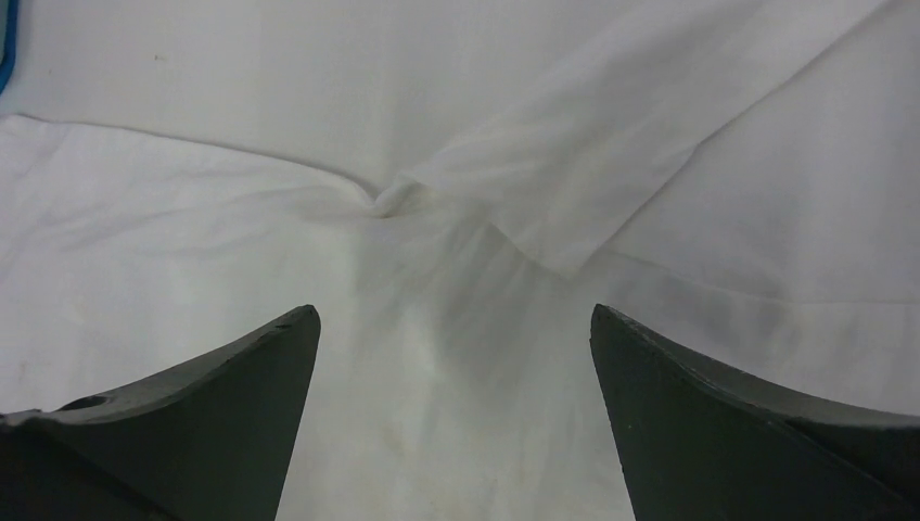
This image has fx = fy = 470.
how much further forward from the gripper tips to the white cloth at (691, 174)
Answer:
The white cloth at (691, 174) is 0.036 m ahead.
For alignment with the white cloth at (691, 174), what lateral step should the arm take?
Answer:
0.077 m right, more or less.
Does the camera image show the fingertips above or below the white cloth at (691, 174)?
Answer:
The fingertips appear below the white cloth at (691, 174) in the camera image.
